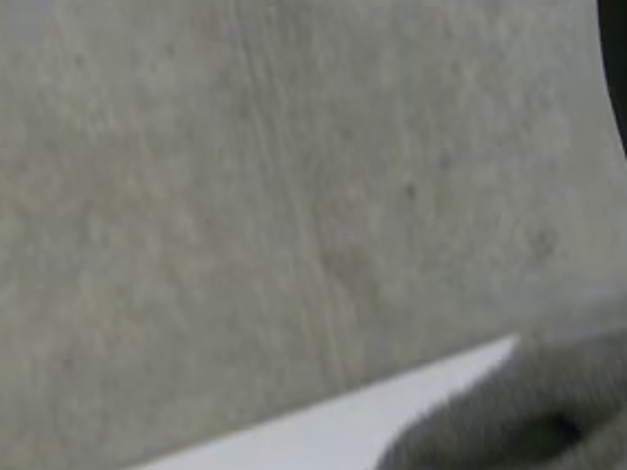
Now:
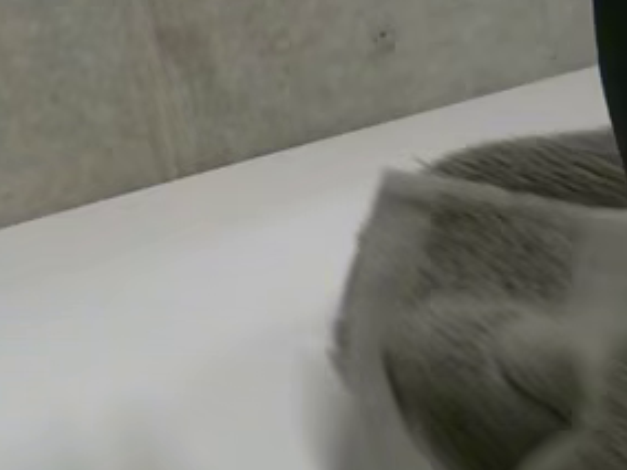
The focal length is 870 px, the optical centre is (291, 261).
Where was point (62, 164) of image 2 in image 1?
[237, 386]
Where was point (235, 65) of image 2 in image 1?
[397, 280]
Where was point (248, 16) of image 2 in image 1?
[409, 234]
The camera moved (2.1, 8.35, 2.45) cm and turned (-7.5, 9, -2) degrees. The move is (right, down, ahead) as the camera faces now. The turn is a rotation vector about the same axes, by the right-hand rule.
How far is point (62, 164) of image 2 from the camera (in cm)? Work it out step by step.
Same point in image 1: (237, 386)
Lens distortion: small
Corrected for the turn = (237, 386) rotated by (7.5, -9, 2) degrees = (96, 268)
Disparity in y = 268 − 164 = 104 px
Pixels from centre = 268 − 261 = 7 px
Depth = (focal length × move down − pixels from centre × move ahead) / disparity = (870 × 8.35 − 7 × 2.45) / 104 = (7264.5 − 17.15) / 104 = 7247.35 / 104 = 69.7 cm
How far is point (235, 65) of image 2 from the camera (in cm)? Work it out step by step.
Same point in image 1: (397, 280)
Lens distortion: small
Corrected for the turn = (397, 280) rotated by (7.5, -9, 2) degrees = (261, 167)
Disparity in y = 167 − 65 = 102 px
Pixels from centre = 167 − 261 = -94 px
Depth = (focal length × move down − pixels from centre × move ahead) / disparity = (870 × 8.35 − (-94) × 2.45) / 102 = (7264.5 − (-230.3)) / 102 = 7494.8 / 102 = 73.5 cm
